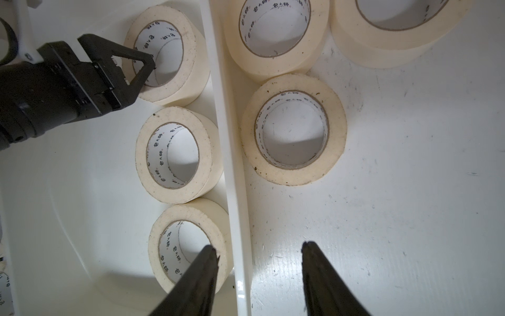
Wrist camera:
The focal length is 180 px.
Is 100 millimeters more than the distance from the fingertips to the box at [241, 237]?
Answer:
yes
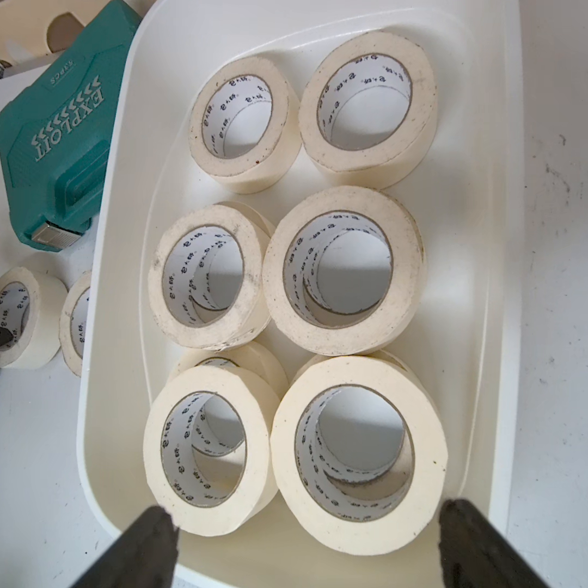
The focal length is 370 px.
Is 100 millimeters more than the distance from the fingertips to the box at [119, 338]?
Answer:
no
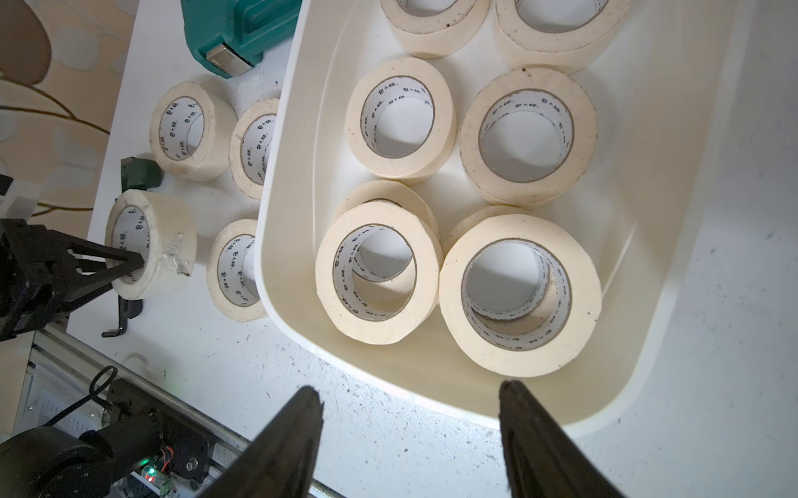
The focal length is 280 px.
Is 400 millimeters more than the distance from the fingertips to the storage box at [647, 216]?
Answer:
yes
